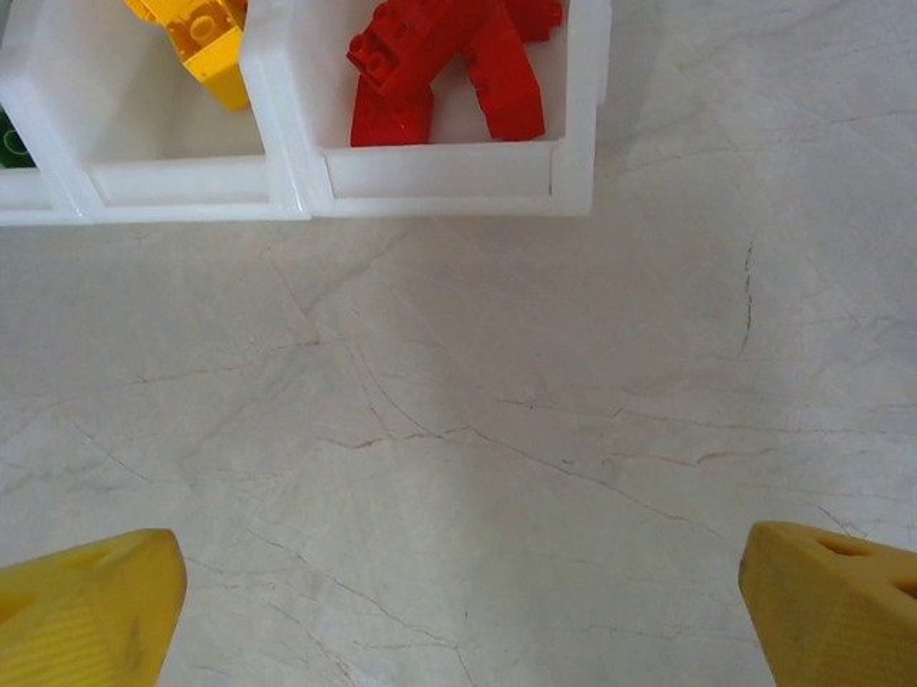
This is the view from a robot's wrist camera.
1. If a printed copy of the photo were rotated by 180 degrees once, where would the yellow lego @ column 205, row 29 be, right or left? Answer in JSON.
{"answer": "right"}
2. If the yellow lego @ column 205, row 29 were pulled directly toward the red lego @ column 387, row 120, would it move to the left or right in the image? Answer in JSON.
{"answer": "right"}
